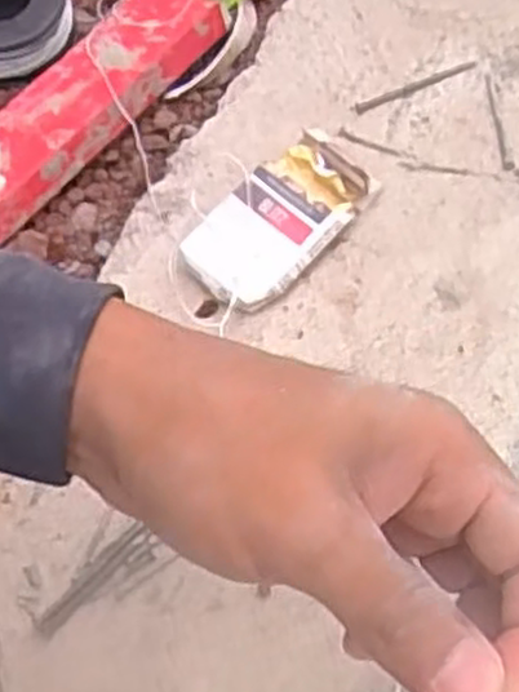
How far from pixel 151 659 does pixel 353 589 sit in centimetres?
24.3

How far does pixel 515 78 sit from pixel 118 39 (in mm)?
247

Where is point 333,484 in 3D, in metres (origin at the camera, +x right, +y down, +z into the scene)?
(0.017, 0.031, 0.216)

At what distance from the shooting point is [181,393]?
8.59 inches

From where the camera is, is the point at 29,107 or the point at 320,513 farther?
the point at 29,107

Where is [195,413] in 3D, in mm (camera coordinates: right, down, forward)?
(-14, 15, 216)

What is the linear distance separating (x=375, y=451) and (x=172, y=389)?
4.9cm

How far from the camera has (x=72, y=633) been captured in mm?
439

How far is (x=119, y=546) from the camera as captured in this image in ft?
1.49

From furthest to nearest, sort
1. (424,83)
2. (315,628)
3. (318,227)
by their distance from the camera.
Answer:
(424,83) → (318,227) → (315,628)

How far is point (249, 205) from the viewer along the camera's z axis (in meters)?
0.49

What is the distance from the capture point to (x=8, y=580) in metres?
0.45

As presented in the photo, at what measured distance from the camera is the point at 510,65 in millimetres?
548

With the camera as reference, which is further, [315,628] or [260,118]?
[260,118]

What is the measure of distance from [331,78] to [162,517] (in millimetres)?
397

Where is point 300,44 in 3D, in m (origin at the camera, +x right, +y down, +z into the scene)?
(0.025, -0.187, 0.573)

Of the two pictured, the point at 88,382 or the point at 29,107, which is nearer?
the point at 88,382

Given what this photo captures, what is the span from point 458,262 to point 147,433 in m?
0.31

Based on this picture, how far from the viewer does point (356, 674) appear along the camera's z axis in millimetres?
411

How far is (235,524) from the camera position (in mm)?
208

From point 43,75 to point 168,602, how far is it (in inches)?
12.96

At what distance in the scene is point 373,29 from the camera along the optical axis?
0.57m

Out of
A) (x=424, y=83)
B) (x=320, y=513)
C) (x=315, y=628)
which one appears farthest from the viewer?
(x=424, y=83)
